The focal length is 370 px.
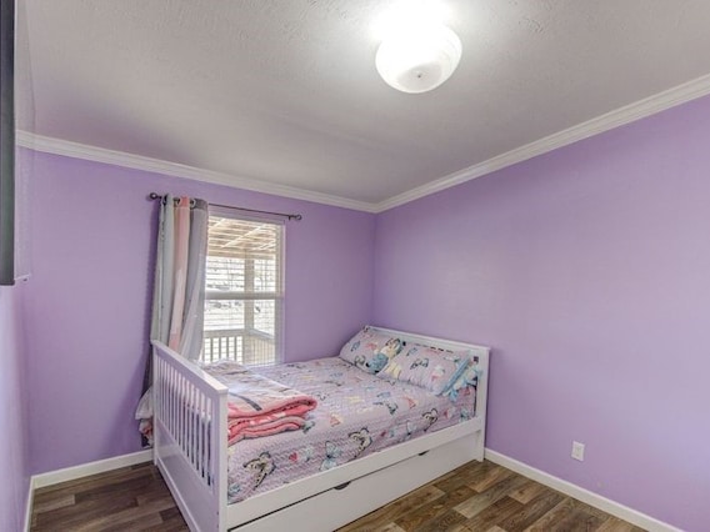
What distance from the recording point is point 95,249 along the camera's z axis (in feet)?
8.30

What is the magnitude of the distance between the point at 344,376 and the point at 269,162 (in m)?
1.75

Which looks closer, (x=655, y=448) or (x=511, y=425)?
(x=655, y=448)

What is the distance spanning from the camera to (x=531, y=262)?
2.45 metres

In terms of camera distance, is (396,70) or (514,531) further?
(514,531)

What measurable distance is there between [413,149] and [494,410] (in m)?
1.96

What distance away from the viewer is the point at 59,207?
7.97 ft

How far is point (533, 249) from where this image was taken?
8.06 feet

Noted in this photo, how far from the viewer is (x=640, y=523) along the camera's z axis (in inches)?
74.1

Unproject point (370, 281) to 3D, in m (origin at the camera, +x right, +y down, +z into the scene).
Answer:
(0.18, 0.17, 3.92)

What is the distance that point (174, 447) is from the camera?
2.19 metres

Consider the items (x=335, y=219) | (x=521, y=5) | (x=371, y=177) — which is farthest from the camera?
(x=335, y=219)

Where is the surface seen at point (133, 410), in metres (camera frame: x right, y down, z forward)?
(-1.55, 1.01, 2.65)

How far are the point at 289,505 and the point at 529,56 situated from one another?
7.49ft

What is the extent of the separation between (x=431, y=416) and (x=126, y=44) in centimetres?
249

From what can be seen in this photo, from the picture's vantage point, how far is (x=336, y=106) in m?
1.94

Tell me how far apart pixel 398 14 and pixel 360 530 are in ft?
7.76

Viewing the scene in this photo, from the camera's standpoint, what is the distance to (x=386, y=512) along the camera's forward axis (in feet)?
6.82

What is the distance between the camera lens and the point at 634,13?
1.26m

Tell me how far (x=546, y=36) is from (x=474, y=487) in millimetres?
2472

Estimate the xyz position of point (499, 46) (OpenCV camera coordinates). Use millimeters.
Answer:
(579, -875, 1445)

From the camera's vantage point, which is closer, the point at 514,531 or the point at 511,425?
the point at 514,531

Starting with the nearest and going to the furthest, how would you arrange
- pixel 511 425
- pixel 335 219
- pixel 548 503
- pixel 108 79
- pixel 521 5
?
1. pixel 521 5
2. pixel 108 79
3. pixel 548 503
4. pixel 511 425
5. pixel 335 219
